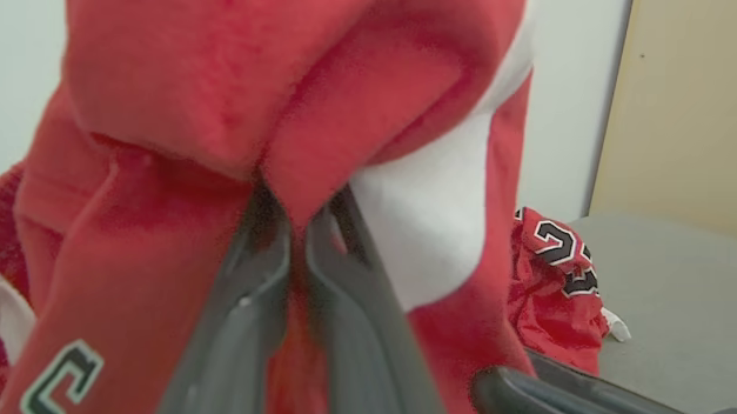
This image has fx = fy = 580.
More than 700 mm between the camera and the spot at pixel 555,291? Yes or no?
No
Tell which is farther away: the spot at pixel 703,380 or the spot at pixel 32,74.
The spot at pixel 703,380
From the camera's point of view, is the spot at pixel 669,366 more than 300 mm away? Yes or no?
Yes
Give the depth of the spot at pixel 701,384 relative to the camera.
631 mm
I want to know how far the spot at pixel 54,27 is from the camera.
481 mm
